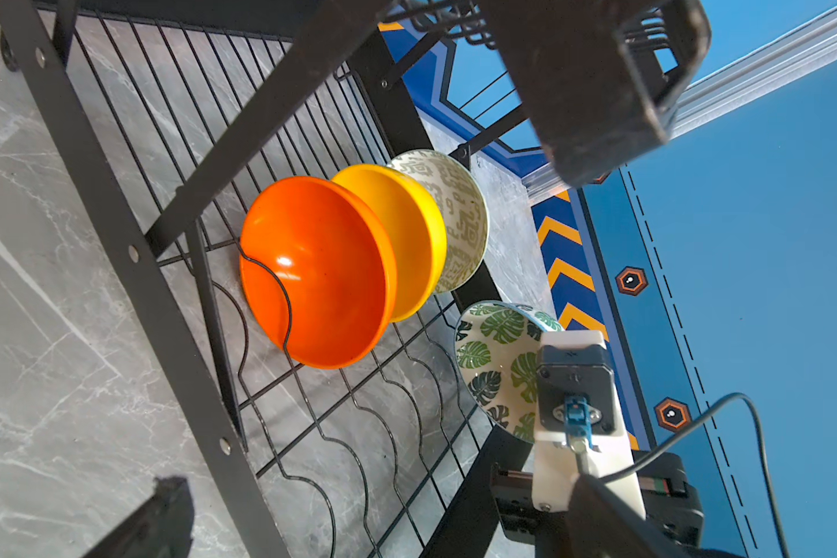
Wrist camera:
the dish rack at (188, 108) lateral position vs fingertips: Left: 144 mm.
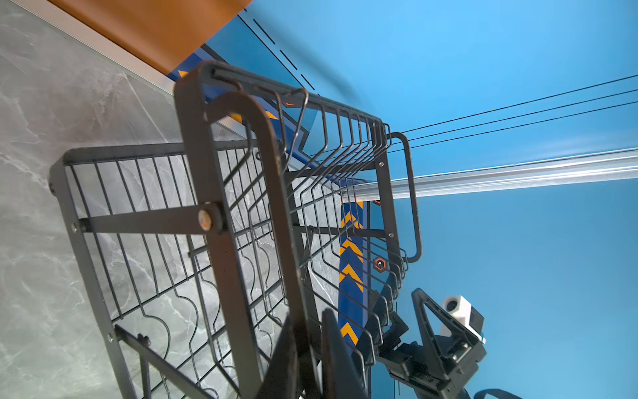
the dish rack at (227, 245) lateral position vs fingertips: Left: 33 mm.
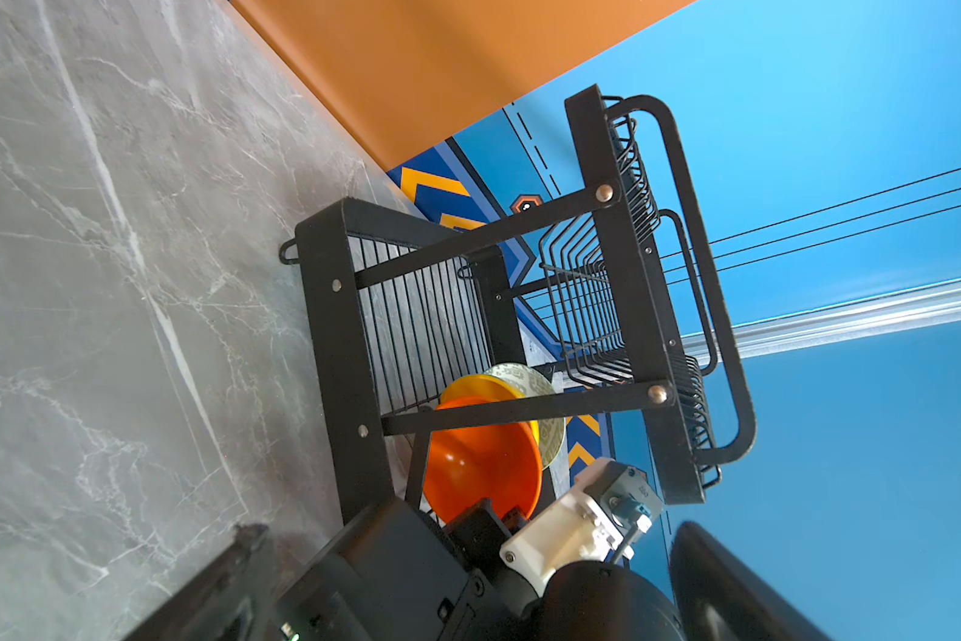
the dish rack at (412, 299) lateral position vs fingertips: Left: 72 mm.
